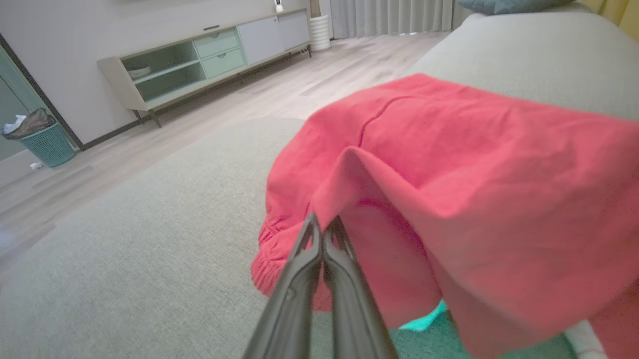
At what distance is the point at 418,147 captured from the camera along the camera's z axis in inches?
4.25

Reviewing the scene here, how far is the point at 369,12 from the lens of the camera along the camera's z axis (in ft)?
10.569

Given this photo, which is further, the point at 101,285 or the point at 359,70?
the point at 359,70

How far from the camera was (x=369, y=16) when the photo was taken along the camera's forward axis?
3.255m

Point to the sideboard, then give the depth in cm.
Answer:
(199, 60), 191.0 cm

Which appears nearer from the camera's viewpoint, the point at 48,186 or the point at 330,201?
the point at 330,201

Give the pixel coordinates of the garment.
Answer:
[474, 164]

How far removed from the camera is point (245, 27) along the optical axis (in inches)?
83.23

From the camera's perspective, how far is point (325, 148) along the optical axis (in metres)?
0.147

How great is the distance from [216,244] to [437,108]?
20.0cm

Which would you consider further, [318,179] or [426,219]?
[318,179]

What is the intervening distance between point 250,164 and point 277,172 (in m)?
0.185

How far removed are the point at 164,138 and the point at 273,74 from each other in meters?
1.371

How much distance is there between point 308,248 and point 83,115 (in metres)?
2.391

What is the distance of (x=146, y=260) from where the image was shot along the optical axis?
0.229 metres

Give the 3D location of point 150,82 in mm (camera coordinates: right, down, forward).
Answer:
(-1230, -854, 1745)

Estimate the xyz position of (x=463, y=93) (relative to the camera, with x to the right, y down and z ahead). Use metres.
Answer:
(0.078, -0.058, 0.132)

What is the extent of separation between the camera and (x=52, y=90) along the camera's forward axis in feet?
4.967

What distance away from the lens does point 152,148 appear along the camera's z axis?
1518 mm
